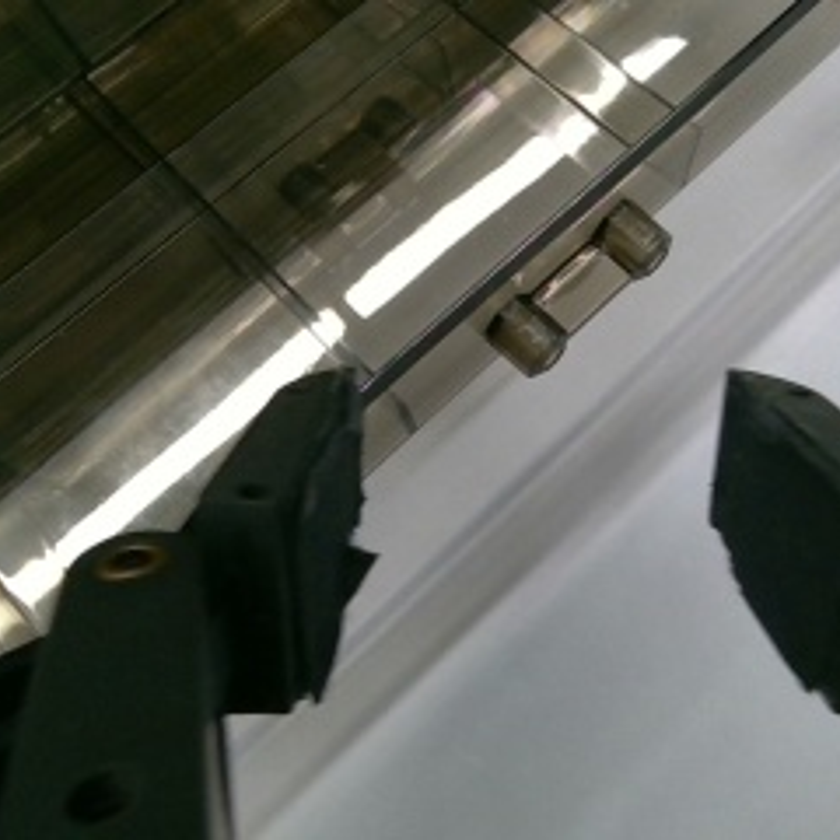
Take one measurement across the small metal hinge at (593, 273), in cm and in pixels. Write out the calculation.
Actual size ≈ 3.4 cm
Endpoints: (506, 355), (652, 219)
Apparent size = √((652 − 506)² + (355 − 219)²) = 200 px
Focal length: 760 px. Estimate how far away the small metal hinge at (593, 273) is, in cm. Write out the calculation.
Distance = focal length × actual size / apparent size = 760 × 3.4 / 200 = 12.9 cm
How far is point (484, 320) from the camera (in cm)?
12.5
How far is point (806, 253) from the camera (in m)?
0.18
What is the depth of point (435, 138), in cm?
20.2
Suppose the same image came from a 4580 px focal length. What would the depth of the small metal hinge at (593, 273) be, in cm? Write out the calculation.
Distance = focal length × actual size / apparent size = 4580 × 3.4 / 200 = 77.9 cm
